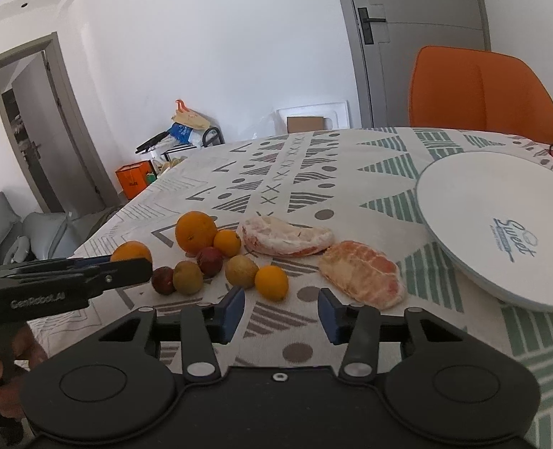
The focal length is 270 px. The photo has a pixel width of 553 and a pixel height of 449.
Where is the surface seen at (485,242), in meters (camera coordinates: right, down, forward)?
(0.169, 0.014, 0.168)

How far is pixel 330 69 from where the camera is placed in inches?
54.34

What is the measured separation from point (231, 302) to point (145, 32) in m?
2.281

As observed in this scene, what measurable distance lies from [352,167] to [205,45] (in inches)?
68.07

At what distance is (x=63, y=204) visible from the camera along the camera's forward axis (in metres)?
2.503

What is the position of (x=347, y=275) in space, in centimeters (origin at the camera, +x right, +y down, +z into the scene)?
(4.9, 3.6, 17.9)

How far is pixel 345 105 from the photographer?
1.470 meters

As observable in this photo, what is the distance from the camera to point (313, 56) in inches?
53.46

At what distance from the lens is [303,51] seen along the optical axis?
135.6 cm

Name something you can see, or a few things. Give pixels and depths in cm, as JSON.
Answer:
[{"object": "small orange", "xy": [272, 282], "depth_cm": 18.3}]

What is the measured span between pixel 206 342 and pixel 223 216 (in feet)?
0.757

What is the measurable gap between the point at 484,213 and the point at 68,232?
1.860 metres

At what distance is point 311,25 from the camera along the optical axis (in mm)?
1237

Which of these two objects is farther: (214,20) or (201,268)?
(214,20)

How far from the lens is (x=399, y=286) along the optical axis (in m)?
0.157

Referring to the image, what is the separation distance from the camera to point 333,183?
0.294 meters

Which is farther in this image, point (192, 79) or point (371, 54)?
point (192, 79)

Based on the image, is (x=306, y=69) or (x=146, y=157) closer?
(x=306, y=69)
